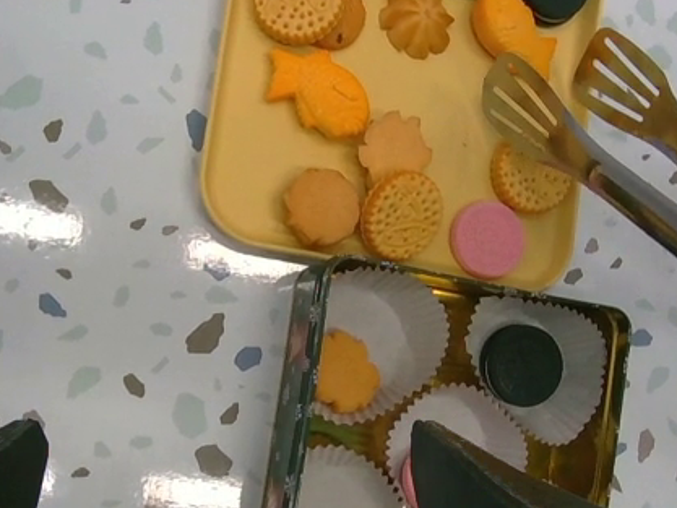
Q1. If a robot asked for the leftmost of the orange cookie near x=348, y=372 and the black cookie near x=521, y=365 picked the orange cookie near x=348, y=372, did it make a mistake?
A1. no

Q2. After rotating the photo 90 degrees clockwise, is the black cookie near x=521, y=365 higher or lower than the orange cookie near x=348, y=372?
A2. lower

